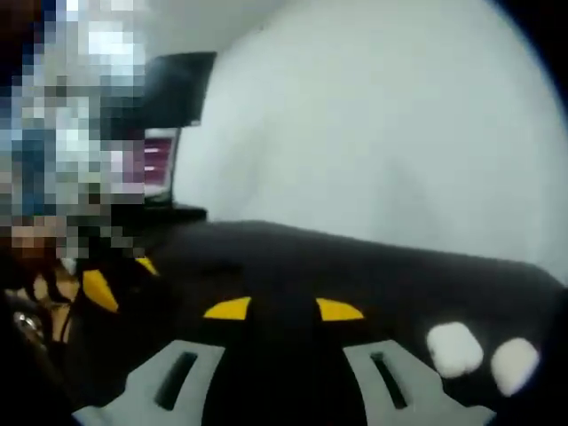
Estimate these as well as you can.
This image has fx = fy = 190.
The surface at (388,283) and the surface at (230,187): which one is nearer to the camera?
Answer: The surface at (388,283).
how far apart the surface at (279,139) and the surface at (253,279)
Answer: Around 736 mm.
Is it the surface at (253,279) or the surface at (279,139) that's closer to the camera?
Answer: The surface at (253,279).
I'd like the distance from the camera to the surface at (212,131).
Answer: Around 1272 mm.
